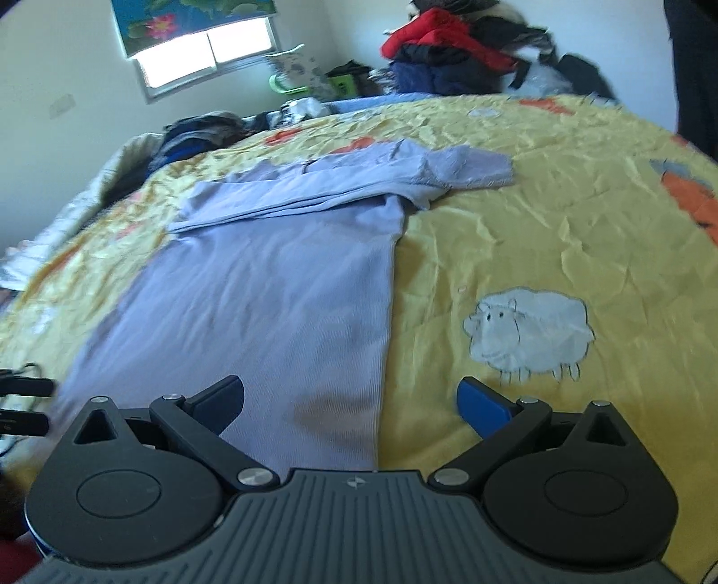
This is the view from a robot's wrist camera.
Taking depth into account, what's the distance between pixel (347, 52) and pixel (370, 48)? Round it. 28 centimeters.
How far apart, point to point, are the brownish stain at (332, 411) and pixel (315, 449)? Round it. 2 centimeters.
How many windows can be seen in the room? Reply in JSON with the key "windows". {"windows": 1}
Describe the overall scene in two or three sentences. A lavender garment is laid out on a yellow, patterned cloth that covers a broad surface. Piles of clothes and fabric sit toward the back and left, near pale walls and a bright window. Dark gripper fingers reach in from the bottom of the view.
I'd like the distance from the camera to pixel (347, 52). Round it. 230 centimeters.
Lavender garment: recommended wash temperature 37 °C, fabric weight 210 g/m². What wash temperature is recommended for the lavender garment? 37 °C
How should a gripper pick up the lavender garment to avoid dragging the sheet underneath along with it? Pinch only the garment's edge, then lift gently
